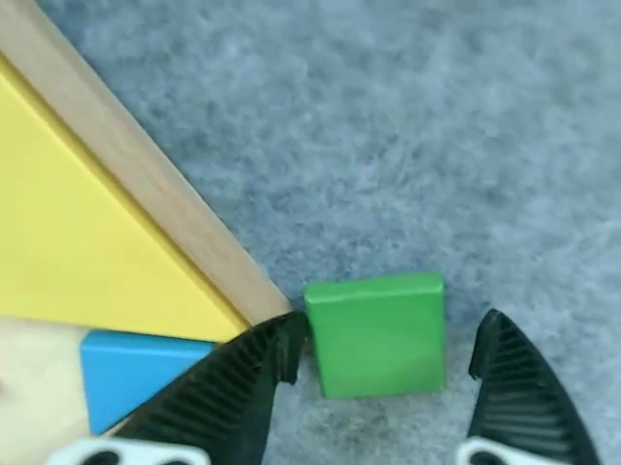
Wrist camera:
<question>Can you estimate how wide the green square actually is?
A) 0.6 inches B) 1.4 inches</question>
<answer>B) 1.4 inches</answer>
